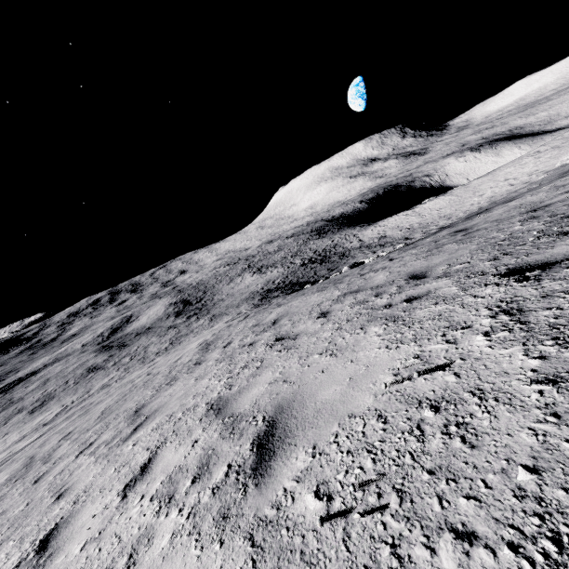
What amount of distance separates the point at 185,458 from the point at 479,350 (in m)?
3.01

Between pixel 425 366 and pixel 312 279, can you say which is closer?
pixel 425 366

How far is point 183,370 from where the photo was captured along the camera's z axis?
29.8 ft

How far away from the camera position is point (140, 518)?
8.36 feet

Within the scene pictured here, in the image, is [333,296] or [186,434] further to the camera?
[333,296]

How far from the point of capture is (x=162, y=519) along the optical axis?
2360 millimetres

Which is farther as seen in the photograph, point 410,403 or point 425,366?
point 425,366

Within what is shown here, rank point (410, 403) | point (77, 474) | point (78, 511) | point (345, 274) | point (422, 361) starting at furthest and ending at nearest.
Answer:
point (345, 274) → point (77, 474) → point (78, 511) → point (422, 361) → point (410, 403)

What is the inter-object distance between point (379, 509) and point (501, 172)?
53088 millimetres

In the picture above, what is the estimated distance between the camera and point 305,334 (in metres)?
5.45

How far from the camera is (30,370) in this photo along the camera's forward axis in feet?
219

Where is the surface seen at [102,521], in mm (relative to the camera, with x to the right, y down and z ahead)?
(-1773, 2316, 2888)

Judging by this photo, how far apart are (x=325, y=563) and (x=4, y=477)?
11.5 meters

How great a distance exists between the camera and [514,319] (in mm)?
2301

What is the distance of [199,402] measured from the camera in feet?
16.0

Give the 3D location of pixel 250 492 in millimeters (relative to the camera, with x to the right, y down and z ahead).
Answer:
(-231, 1425, 2017)

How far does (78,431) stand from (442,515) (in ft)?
35.4

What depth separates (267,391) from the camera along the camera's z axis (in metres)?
3.68

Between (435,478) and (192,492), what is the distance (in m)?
2.02

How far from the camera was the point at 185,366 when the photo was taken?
9556mm

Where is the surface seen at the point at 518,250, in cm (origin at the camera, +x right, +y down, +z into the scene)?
(303, -43, 383)

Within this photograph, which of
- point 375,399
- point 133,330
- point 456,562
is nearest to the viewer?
point 456,562

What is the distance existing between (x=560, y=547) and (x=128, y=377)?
26932mm
